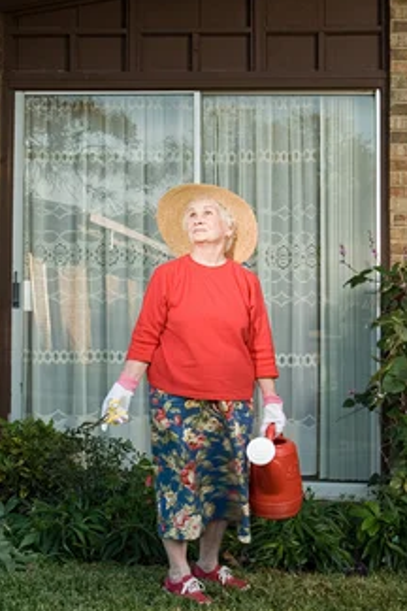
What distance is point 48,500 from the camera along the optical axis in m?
6.15

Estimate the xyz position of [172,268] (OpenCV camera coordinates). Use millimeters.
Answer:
(-126, -149, 4962)

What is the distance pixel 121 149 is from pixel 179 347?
2040 millimetres

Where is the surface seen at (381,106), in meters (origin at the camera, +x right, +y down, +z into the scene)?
(0.94, -1.05, 6.44)

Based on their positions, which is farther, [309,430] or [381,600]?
[309,430]

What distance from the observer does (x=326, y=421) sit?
21.5 ft

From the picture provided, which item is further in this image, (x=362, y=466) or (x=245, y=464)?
(x=362, y=466)

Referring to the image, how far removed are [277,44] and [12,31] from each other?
145 centimetres

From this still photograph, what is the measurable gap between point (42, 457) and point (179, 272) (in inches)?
66.1

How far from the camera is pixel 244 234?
527 cm

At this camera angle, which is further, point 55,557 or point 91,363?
point 91,363

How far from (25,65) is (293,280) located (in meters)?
1.86

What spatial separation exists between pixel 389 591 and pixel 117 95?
9.95 ft

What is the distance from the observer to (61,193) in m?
6.67

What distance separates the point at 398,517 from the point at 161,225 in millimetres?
1703

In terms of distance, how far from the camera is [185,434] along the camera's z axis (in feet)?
16.0

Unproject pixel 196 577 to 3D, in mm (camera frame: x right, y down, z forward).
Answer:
(-27, 1120, 5125)

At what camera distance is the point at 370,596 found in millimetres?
4955

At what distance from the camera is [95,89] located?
21.6 ft

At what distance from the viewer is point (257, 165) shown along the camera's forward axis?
21.6 ft

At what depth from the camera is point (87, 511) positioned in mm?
5780
